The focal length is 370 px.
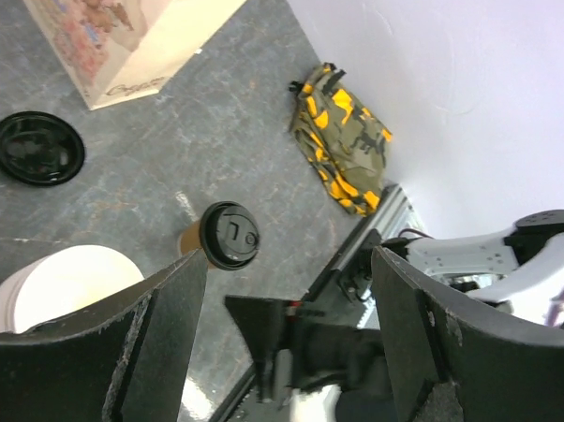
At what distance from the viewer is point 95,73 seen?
0.438 meters

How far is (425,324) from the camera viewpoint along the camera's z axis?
87 mm

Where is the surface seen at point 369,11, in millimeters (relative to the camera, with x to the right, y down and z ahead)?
(197, -449, 812)

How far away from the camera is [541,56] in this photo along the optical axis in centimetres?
69.3

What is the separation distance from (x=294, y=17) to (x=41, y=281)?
0.824m

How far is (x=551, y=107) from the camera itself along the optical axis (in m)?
0.727

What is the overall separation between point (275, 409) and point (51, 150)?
0.473 metres

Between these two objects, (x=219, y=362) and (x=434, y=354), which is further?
(x=219, y=362)

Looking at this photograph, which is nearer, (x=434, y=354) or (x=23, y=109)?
(x=434, y=354)

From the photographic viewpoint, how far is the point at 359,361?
1.058 ft

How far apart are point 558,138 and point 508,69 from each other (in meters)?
0.181

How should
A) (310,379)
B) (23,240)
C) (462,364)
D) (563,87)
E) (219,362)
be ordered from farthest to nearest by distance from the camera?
1. (563,87)
2. (219,362)
3. (23,240)
4. (310,379)
5. (462,364)

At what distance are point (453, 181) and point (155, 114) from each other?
72.9 cm

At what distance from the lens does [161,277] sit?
10.9 cm

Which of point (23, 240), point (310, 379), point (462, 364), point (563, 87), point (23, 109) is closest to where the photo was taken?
point (462, 364)

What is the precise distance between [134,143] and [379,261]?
465 mm

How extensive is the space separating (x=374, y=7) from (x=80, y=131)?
66.9cm

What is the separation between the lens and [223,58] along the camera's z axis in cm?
67.2

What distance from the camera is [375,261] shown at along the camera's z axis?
0.462 ft

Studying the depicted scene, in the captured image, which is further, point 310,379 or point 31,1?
point 31,1

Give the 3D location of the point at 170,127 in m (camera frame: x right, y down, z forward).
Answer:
(-0.168, -0.127, 0.560)

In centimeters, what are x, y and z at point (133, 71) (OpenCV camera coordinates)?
(-17.4, -16.4, 43.2)

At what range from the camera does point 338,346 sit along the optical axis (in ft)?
1.177
